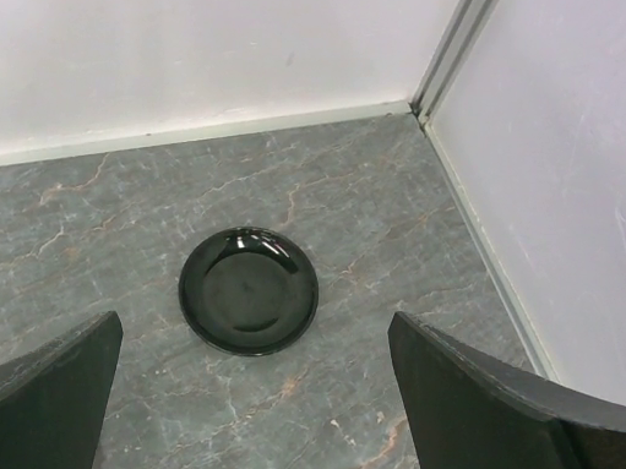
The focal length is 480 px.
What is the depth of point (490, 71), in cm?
56.8
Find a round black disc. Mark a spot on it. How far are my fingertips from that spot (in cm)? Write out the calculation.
Where the fingertips would meet: pixel (253, 321), depth ≈ 14.9 cm
Round black disc: pixel (246, 289), depth ≈ 53.1 cm
Ahead = object depth − fingertip depth = 53.1 − 14.9 = 38.2 cm
Right of the fingertips ≈ -1.3 cm
Down from the fingertips ≈ 1.8 cm
Distance = √(ahead² + right² + down²) = √(38.2² + (-1.3)² + 1.8²) = 38.3 cm
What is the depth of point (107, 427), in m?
0.460
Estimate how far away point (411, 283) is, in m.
0.555
